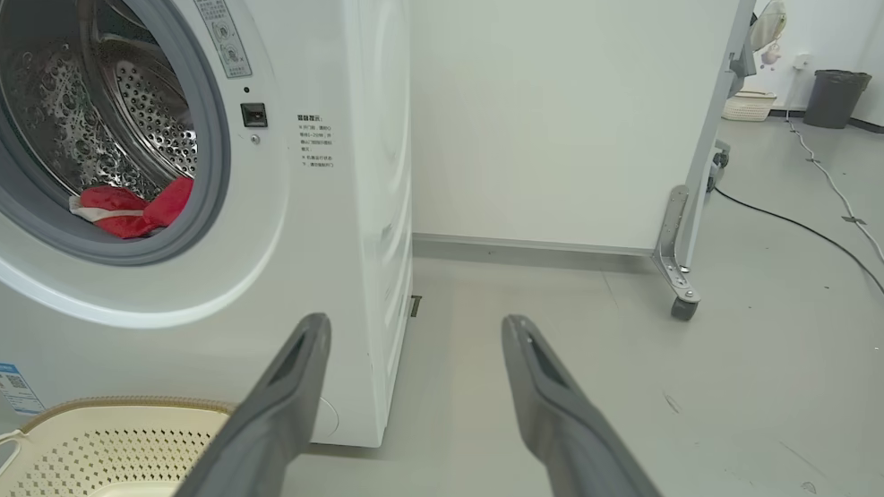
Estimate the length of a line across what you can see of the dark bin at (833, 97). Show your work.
Actual size ≈ 24.3 cm
Opposite edges: (811, 92), (856, 104)
Size in the image = √((856 − 811)² + (104 − 92)²) = 47 px
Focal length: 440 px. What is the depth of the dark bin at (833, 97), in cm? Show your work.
Distance = focal length × actual size ÷ size in the image = 440 × 24.3 ÷ 47 = 227.5 cm
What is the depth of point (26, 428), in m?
0.476
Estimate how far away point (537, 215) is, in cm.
96.6
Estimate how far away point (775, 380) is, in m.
0.713
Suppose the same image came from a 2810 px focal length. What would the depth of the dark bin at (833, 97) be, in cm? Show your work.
Distance = focal length × actual size ÷ size in the image = 2810 × 24.3 ÷ 47 = 1452.8 cm
